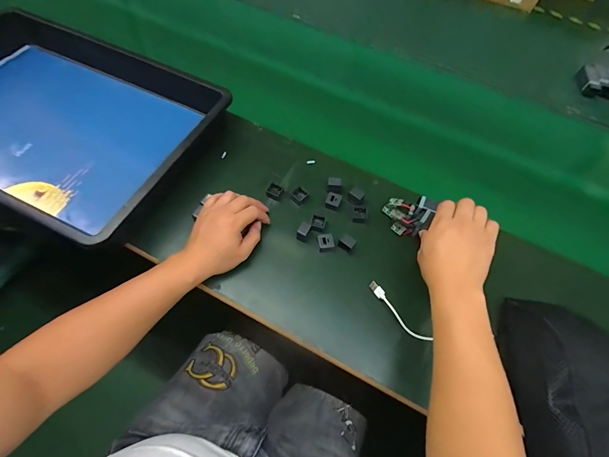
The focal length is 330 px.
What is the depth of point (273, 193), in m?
0.586
